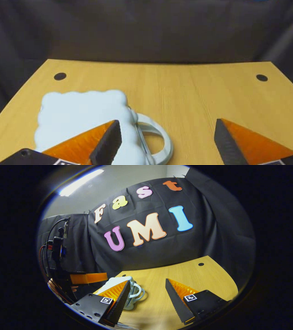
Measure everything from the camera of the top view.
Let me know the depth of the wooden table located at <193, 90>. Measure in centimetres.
63.1cm
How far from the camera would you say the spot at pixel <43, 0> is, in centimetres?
58.1cm
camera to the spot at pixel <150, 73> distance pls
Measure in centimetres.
72.6cm
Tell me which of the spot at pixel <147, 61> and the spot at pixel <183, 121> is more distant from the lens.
the spot at pixel <147, 61>
